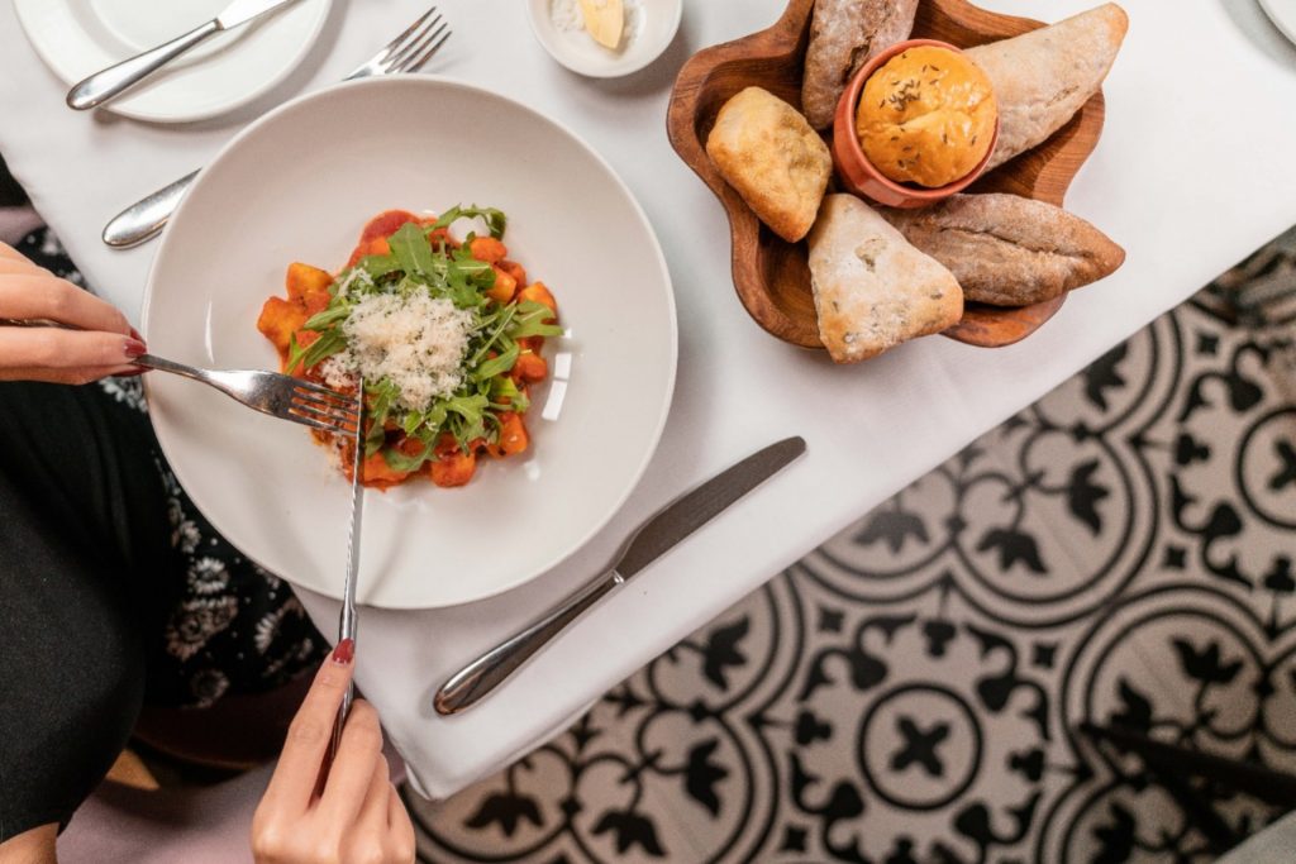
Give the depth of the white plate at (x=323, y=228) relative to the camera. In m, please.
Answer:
0.746 m
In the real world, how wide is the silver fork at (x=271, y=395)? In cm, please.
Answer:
2.1 cm
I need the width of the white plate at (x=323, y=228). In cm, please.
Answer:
27.2 cm
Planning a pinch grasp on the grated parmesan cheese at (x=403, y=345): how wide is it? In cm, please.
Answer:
7.2 cm
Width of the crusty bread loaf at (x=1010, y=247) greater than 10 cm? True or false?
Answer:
false
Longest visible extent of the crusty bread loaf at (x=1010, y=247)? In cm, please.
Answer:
11.7 cm
